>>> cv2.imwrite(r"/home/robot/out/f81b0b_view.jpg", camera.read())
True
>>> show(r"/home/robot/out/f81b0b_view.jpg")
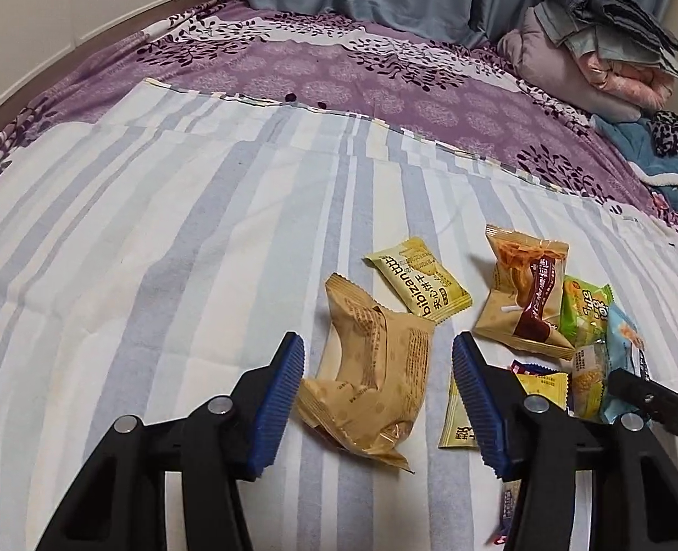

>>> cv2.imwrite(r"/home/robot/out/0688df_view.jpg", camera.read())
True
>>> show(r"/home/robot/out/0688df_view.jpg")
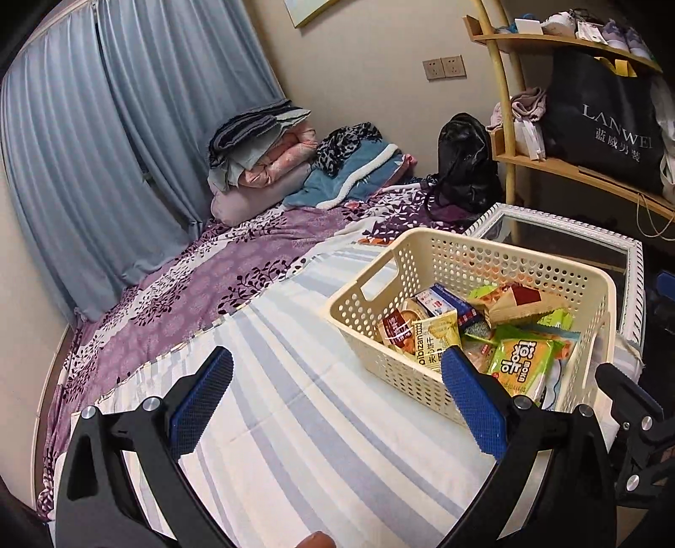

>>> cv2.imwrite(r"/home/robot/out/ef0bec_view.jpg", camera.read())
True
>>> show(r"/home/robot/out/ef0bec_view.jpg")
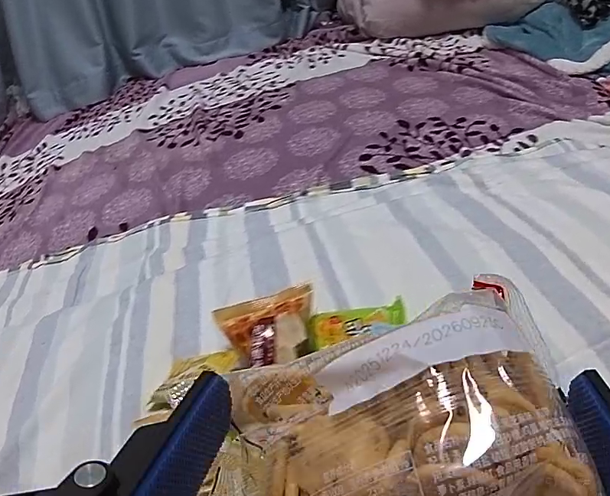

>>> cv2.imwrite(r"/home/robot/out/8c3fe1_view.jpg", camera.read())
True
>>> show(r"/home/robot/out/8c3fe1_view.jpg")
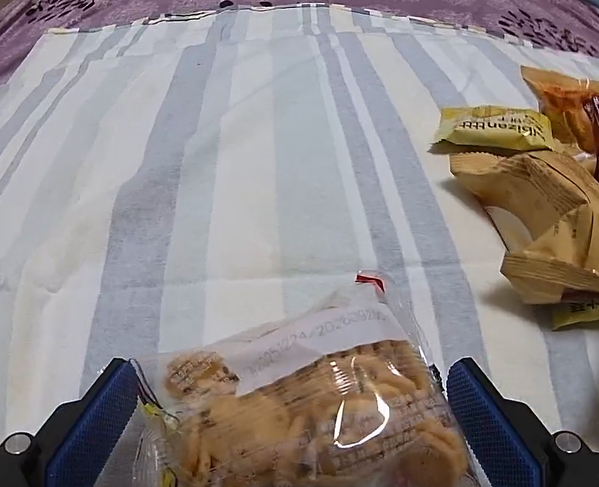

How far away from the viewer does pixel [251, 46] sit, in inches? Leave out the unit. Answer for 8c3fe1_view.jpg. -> 12.2
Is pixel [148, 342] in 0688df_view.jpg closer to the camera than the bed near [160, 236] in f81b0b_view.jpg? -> No.
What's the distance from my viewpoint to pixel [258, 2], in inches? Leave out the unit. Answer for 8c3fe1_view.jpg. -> 19.4
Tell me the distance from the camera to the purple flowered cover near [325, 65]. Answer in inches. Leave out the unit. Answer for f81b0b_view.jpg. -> 25.7
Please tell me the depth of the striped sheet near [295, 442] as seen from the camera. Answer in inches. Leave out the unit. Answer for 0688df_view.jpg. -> 10.2
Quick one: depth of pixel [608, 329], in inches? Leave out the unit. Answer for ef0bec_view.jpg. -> 11.9
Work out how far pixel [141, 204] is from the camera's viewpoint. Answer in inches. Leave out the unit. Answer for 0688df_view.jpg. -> 41.8
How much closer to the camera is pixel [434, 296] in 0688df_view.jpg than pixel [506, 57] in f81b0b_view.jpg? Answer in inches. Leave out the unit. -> 26.3
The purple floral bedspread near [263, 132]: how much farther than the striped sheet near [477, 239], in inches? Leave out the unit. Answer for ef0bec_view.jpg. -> 17.7
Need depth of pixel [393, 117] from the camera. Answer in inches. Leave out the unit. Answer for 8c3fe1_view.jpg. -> 9.0
